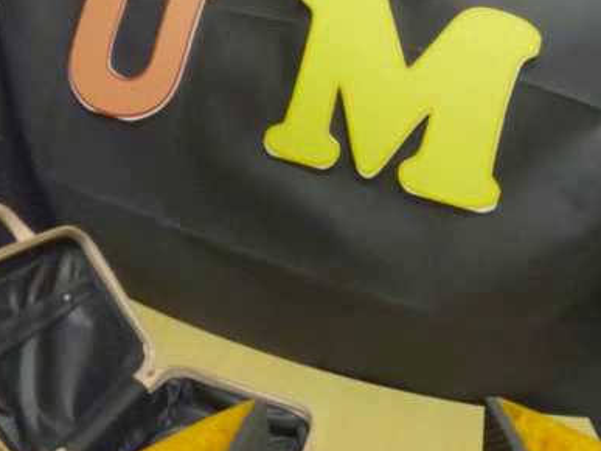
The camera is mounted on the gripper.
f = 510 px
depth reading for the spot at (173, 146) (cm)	80.0
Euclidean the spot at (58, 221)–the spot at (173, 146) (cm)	34.9
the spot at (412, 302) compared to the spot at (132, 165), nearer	spot at (412, 302)
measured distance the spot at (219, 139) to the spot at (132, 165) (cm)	19.4
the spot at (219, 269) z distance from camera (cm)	81.2
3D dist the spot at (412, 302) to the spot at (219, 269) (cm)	32.5
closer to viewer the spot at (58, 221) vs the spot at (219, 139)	spot at (219, 139)
